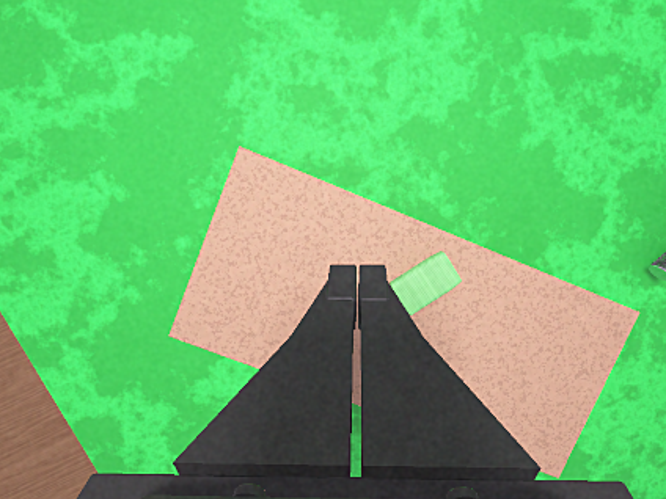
Question: Work out how far point column 322, row 273 is from the camera's viewpoint. I need it in centimetres.
Answer: around 15.6 centimetres

Question: What distance is point column 181, row 248 from the camera at? I need it in centimetres.
Answer: around 24.0 centimetres

Question: What's the spatial distance between the box located at column 479, row 327 and point column 638, row 203? I need it in centimetres.
Answer: around 18.1 centimetres

Question: depth from camera for the plug located at column 426, row 283
I need it in centimetres.
Answer: around 14.7 centimetres

Question: Camera-to-box located at column 479, row 327 range? I need it in centimetres.
Answer: around 15.7 centimetres

Question: Check whether the distance from the camera to point column 171, row 18 exceeds 10 centimetres. (Y/N)
Answer: Y

Question: For point column 548, row 355 and point column 638, row 203, whose distance to the camera is larger?
Answer: point column 638, row 203

Question: How far is point column 101, row 361 from me, looking through this camera? I need it in centimetres.
Answer: around 25.1 centimetres

